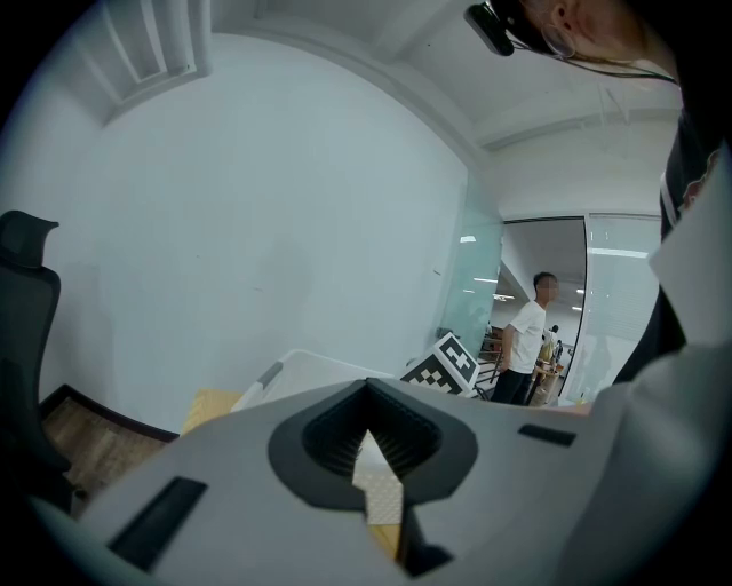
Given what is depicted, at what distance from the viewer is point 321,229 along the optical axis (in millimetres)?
778

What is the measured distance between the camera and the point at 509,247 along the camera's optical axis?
2.193m

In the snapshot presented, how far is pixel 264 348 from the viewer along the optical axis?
0.707 meters

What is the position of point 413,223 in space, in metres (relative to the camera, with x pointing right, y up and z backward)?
(0.302, 0.443, -1.050)

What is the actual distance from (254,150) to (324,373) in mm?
941

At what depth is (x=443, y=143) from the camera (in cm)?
113.4

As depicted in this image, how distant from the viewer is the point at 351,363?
3.107 feet

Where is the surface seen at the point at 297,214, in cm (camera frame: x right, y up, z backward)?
(-30.9, 35.2, -71.4)

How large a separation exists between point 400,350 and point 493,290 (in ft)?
4.175

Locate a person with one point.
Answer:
(527,342)

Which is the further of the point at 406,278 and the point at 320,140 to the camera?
the point at 406,278

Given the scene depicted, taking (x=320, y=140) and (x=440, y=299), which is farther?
(x=440, y=299)

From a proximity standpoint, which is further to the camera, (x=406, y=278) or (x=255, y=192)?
(x=406, y=278)

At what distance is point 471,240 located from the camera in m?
1.306

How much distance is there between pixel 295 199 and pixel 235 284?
0.455m

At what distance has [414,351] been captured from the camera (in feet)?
3.951

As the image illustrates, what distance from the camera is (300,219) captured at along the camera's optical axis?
2.368 ft

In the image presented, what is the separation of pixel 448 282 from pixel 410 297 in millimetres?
435
